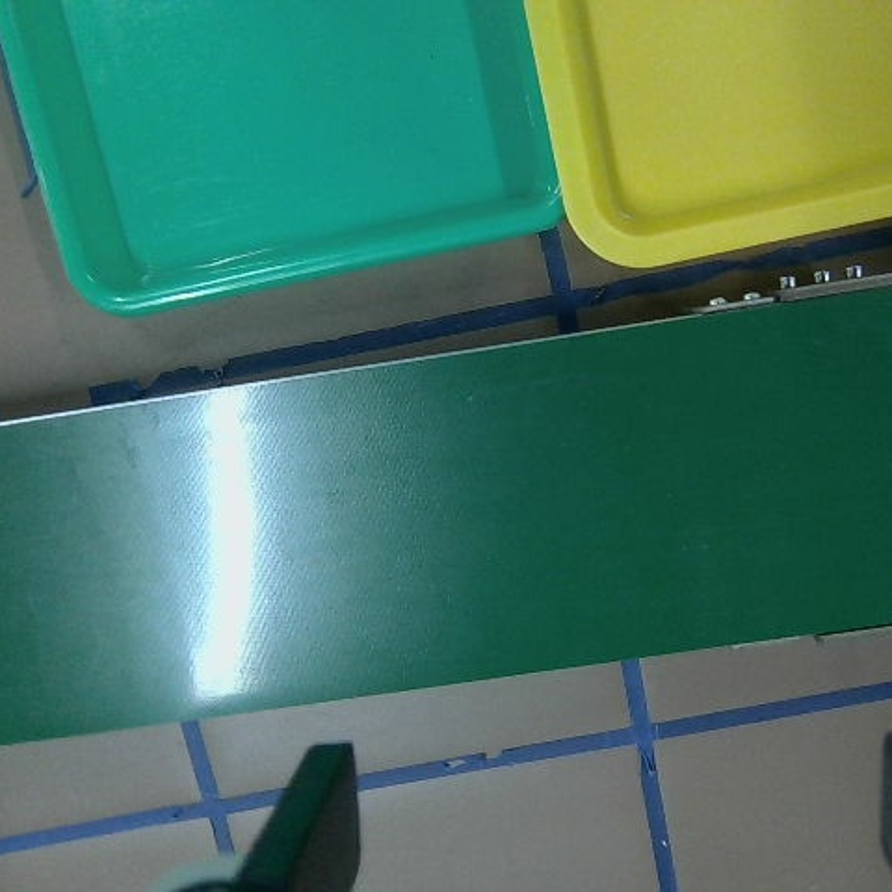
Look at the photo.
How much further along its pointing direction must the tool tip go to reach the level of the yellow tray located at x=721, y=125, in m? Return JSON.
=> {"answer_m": 0.28}
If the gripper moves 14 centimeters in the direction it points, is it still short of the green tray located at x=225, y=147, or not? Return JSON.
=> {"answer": true}
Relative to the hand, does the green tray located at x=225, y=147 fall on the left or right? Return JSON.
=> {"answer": "left"}
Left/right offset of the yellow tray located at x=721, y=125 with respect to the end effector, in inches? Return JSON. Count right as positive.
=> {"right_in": 3}
